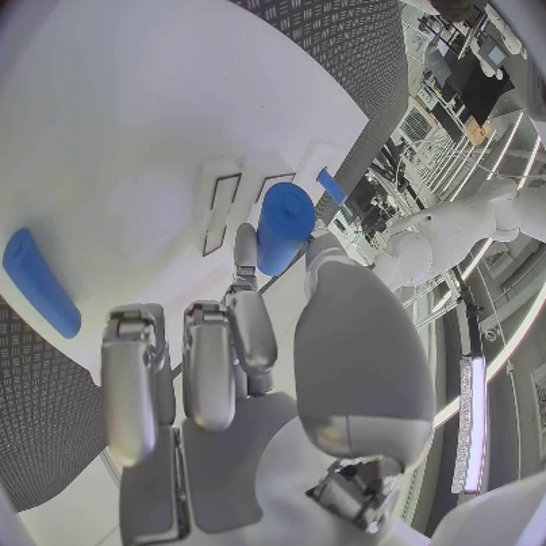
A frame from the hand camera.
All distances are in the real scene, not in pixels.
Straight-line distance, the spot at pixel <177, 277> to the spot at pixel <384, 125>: 47.9 centimetres.
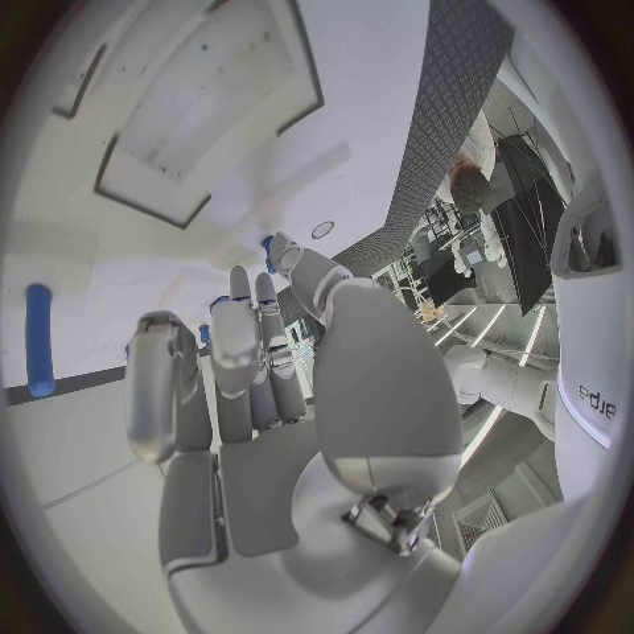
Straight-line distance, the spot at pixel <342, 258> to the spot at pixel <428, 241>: 180.3 centimetres.
